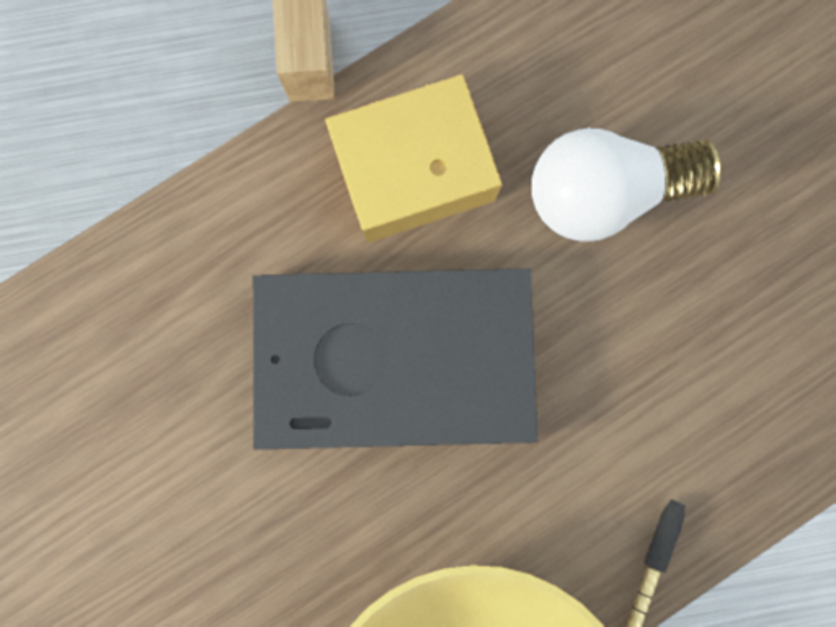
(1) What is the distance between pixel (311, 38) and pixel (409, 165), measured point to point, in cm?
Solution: approximately 7.4 cm
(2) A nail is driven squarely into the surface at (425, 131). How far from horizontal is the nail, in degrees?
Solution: approximately 90°
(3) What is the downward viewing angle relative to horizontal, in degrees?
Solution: approximately 85°
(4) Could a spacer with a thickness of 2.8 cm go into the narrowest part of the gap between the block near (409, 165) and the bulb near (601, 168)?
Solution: no
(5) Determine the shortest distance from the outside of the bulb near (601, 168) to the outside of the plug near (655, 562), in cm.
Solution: approximately 12.6 cm
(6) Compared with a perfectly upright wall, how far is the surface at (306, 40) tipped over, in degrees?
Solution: approximately 90°
